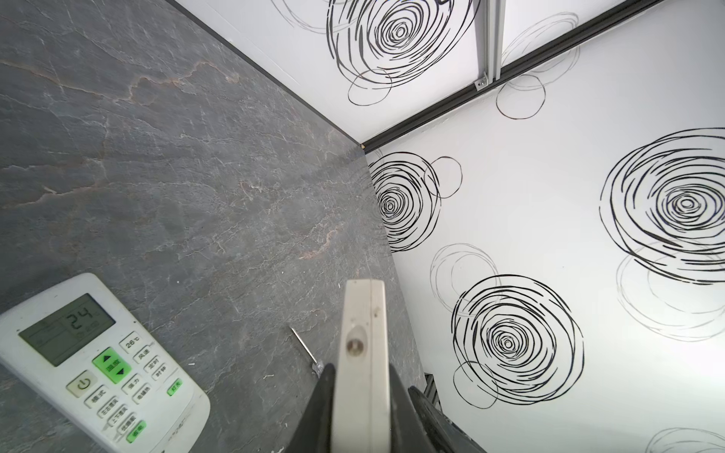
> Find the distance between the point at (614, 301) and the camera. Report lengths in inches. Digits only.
23.8
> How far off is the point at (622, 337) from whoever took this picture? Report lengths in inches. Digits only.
23.4
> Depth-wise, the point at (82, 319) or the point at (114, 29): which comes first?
point at (82, 319)
